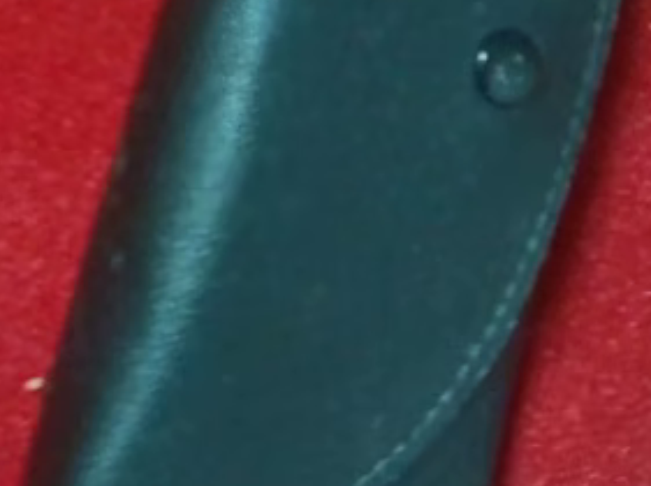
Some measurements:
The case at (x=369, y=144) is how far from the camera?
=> Around 185 mm.
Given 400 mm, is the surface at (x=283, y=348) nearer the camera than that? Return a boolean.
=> True
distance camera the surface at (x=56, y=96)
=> Around 217 mm.
